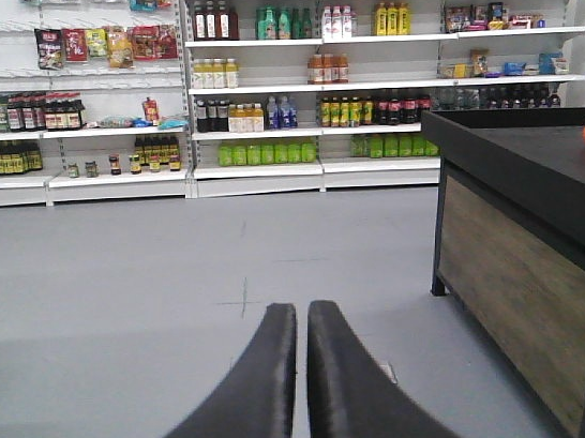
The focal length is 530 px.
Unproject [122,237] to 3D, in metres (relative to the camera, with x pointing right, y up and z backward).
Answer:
(-0.946, -0.101, -2.970)

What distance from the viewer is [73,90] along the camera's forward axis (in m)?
3.720

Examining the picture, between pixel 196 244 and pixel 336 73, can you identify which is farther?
pixel 336 73

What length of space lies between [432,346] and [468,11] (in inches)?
108.50

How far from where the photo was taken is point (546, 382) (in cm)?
133.9

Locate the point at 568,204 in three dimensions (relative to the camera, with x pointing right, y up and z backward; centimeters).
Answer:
(54.2, 3.0, -104.4)

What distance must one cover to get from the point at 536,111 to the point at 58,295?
2065mm

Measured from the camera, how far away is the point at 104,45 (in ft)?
11.911

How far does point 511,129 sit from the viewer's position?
189.2cm

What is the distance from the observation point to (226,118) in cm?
366.3

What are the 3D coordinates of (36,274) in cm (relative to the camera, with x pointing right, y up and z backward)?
(-120.4, -26.2, -253.3)

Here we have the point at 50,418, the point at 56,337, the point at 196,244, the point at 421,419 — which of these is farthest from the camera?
the point at 196,244

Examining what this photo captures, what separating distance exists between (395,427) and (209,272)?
2461 millimetres

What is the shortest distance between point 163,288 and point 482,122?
4.866 ft

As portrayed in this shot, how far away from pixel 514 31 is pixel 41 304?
128.07 inches

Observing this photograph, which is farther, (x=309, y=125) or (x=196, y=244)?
(x=309, y=125)

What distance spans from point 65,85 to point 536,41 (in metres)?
3.364

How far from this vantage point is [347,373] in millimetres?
86

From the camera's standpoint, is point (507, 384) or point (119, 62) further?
point (119, 62)

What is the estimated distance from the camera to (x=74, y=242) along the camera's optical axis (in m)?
2.920

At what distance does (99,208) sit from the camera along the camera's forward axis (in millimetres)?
3503

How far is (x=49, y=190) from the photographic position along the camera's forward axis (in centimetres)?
354.1

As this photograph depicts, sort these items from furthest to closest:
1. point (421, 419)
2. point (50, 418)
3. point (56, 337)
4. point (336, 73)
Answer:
point (336, 73) > point (56, 337) > point (50, 418) > point (421, 419)
